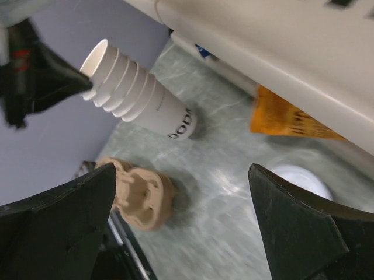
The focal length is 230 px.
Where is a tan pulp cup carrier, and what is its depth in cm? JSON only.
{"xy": [138, 195], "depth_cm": 45.5}
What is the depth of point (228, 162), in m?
0.40
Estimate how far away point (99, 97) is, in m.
0.31
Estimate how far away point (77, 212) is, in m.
0.10
